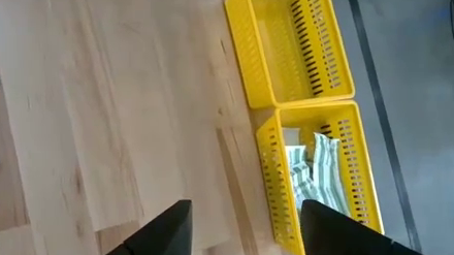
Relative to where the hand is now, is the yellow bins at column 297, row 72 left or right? right
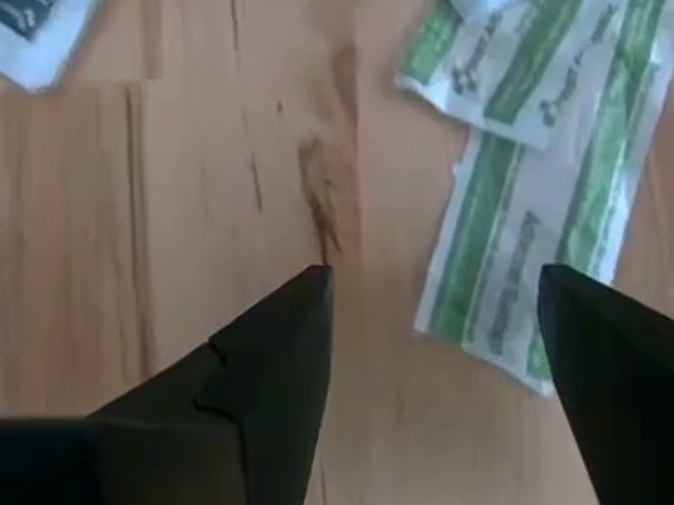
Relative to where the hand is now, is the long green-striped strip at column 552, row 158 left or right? right
